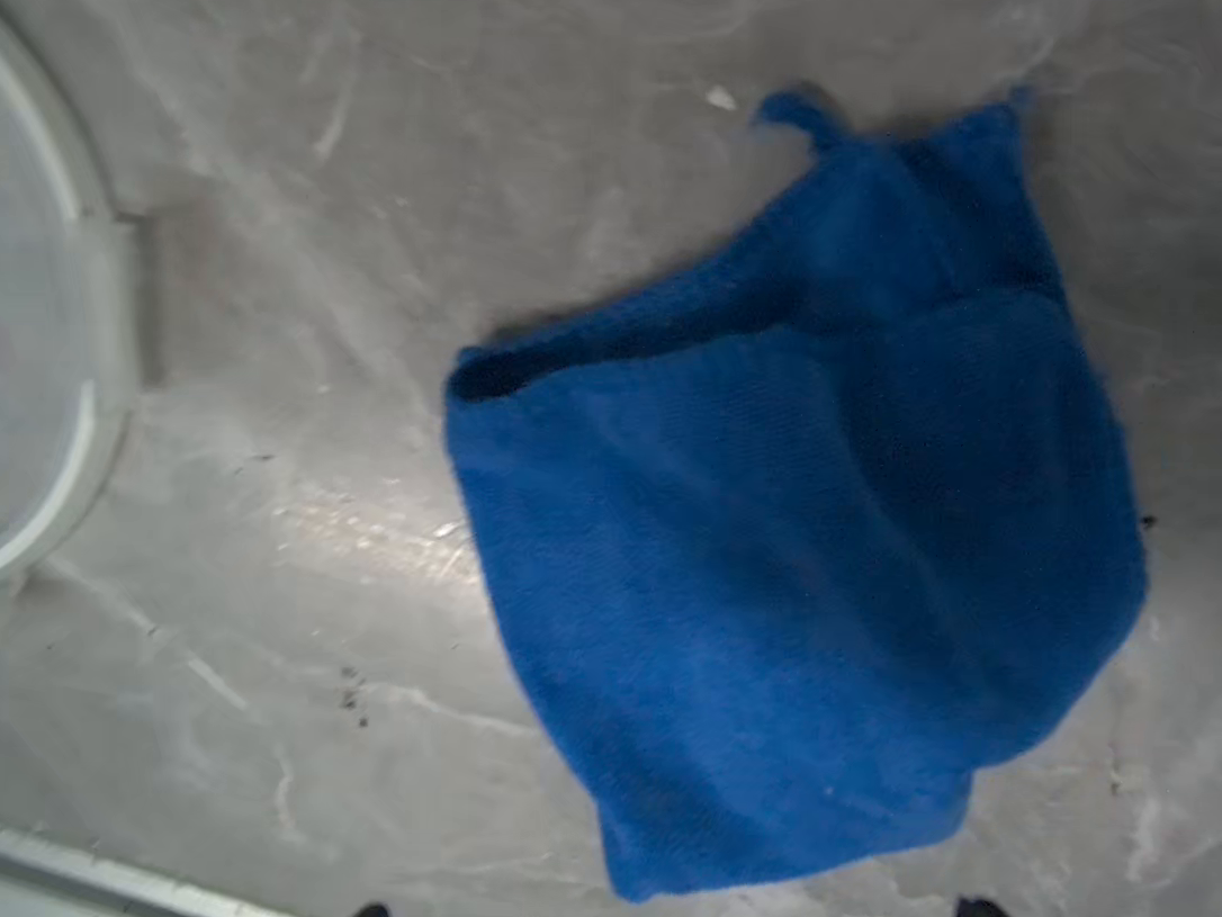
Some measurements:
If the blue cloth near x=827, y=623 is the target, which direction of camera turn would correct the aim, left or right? Right
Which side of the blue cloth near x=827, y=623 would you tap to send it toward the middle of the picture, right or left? Right
